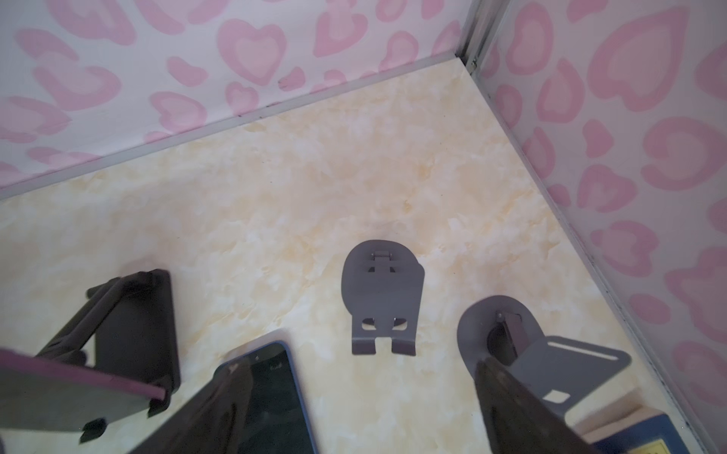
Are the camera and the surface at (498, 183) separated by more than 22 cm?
yes
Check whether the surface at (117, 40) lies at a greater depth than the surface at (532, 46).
no
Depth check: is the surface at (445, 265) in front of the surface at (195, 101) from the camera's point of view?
yes
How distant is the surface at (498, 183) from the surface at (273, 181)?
26.5 cm
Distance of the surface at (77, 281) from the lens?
26.9 cm
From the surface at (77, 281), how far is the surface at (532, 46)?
57.4 cm
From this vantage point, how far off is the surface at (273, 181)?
30.2 cm
